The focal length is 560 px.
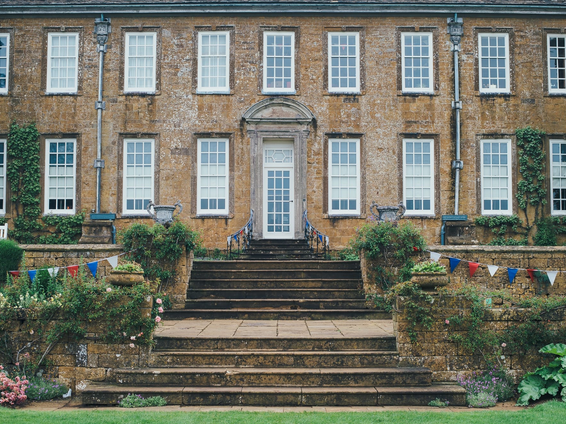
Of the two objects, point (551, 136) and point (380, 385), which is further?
point (551, 136)

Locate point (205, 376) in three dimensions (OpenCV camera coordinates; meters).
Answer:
(-1.05, 2.22, 7.64)

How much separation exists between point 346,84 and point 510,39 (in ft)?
16.5

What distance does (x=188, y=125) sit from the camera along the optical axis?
1629cm

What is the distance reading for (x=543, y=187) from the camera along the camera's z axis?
16409 millimetres

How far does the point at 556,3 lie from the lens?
54.0 ft

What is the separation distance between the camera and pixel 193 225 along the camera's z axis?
1598 cm

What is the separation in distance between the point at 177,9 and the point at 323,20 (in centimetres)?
425

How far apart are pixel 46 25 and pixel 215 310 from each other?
1076 cm

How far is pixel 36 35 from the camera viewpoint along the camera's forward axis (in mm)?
16531

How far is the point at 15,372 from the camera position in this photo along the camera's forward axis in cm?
792

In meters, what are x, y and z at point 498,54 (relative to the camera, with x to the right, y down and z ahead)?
(6.36, -4.63, 16.68)

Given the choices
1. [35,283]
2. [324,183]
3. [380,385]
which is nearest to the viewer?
[380,385]

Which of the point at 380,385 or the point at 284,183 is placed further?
the point at 284,183

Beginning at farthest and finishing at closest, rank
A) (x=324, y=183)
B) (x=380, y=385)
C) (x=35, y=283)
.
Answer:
(x=324, y=183), (x=35, y=283), (x=380, y=385)

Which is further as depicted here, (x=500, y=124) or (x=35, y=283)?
(x=500, y=124)

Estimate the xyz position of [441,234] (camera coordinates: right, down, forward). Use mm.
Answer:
(4520, 636, 16139)

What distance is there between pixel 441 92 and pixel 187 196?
793 centimetres

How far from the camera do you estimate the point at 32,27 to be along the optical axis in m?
16.5

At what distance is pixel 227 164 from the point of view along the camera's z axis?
53.4ft

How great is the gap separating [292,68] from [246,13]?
2.08m

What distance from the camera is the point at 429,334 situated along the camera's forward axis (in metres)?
8.22

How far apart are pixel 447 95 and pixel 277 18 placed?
5436mm
